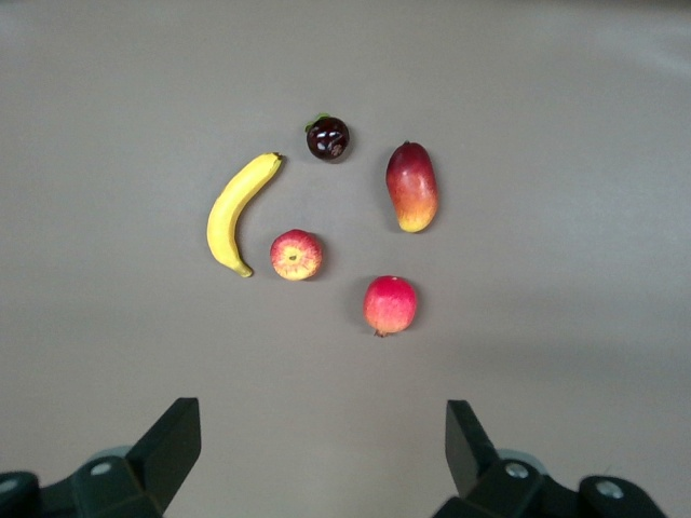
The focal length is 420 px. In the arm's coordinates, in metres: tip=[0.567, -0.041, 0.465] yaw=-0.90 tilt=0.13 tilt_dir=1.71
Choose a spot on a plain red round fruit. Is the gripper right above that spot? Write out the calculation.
Plain red round fruit: pixel (390, 304)
Where the gripper would land: (376, 303)
Gap right in the picture ~ 0.018 m
Gap up in the picture ~ -0.003 m
Picture right, in the arm's axes = (cos(yaw), sin(yaw)) = (cos(-0.90), sin(-0.90)) = (0.622, -0.783)
Picture up, in the arm's axes = (-sin(yaw), cos(yaw)) = (0.783, 0.622)
Move = gap right * picture right + gap up * picture up = 0.018 * (0.622, -0.783) + (-0.003) * (0.783, 0.622) = (0.009, -0.016) m
New position = tip + move = (0.567, -0.041) + (0.009, -0.016) = (0.576, -0.057) m
Length of the move = sqrt(0.009**2 + (-0.016)**2) = 0.018 m
Lined up (within 0.02 m)? 0.018 < 0.02, so yes
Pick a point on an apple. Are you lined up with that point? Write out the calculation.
Apple: pixel (297, 255)
Where the gripper would land: (376, 303)
Gap right in the picture ~ -0.108 m
Gap up in the picture ~ 0.067 m
Picture right, in the arm's axes = (cos(yaw), sin(yaw)) = (cos(-0.90), sin(-0.90)) = (0.622, -0.783)
Picture up, in the arm's axes = (-sin(yaw), cos(yaw)) = (0.783, 0.622)
Move = gap right * picture right + gap up * picture up = -0.108 * (0.622, -0.783) + 0.067 * (0.783, 0.622) = (-0.015, 0.126) m
New position = tip + move = (0.567, -0.041) + (-0.015, 0.126) = (0.552, 0.085) m
Length of the move = sqrt((-0.015)**2 + 0.126**2) = 0.127 m
Lined up (within 0.02 m)? 0.127 >= 0.02, so no
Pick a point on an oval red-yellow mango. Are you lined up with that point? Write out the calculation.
Oval red-yellow mango: pixel (411, 187)
Where the gripper would land: (376, 303)
Gap right in the picture ~ 0.049 m
Gap up in the picture ~ 0.155 m
Picture right, in the arm's axes = (cos(yaw), sin(yaw)) = (cos(-0.90), sin(-0.90)) = (0.622, -0.783)
Picture up, in the arm's axes = (-sin(yaw), cos(yaw)) = (0.783, 0.622)
Move = gap right * picture right + gap up * picture up = 0.049 * (0.622, -0.783) + 0.155 * (0.783, 0.622) = (0.152, 0.058) m
New position = tip + move = (0.567, -0.041) + (0.152, 0.058) = (0.719, 0.017) m
Length of the move = sqrt(0.152**2 + 0.058**2) = 0.163 m
Lined up (within 0.02 m)? 0.163 >= 0.02, so no
